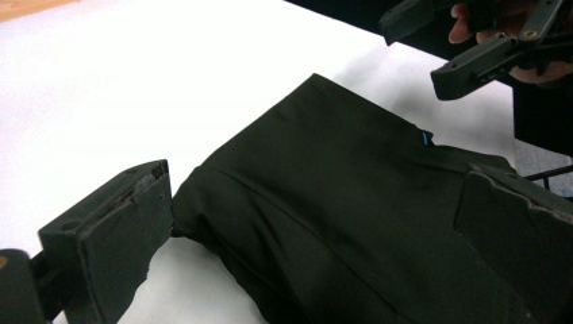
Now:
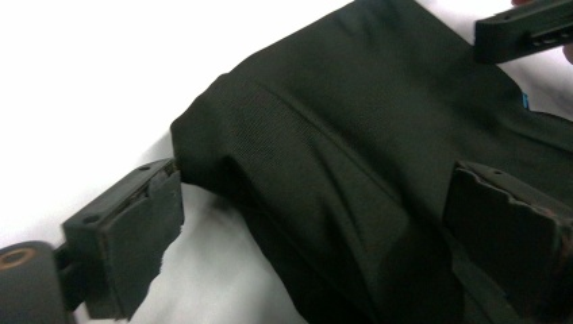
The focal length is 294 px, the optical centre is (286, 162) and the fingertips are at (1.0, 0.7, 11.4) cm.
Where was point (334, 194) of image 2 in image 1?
[267, 230]
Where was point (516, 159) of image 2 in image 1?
[416, 185]
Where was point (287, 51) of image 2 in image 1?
[239, 144]
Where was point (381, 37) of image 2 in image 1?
[311, 116]
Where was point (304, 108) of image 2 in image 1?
[248, 181]
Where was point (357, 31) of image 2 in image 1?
[292, 116]
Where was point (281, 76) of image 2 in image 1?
[234, 161]
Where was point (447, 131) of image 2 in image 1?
[363, 174]
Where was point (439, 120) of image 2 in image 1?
[357, 168]
